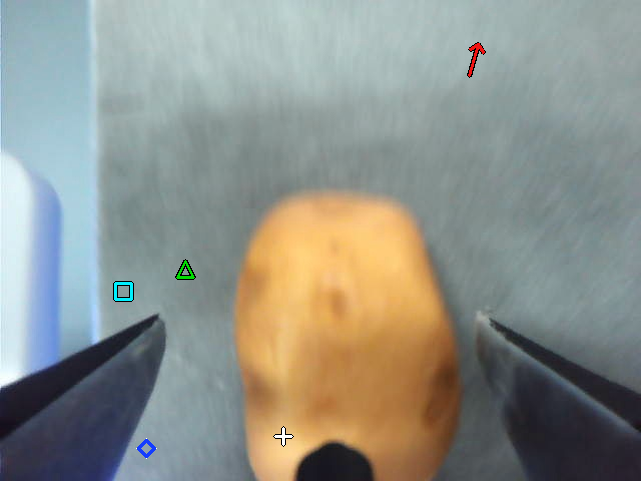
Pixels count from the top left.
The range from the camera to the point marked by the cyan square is 17 cm.
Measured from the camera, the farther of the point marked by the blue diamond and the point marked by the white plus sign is the point marked by the blue diamond.
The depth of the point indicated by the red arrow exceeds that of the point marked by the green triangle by 3 cm.
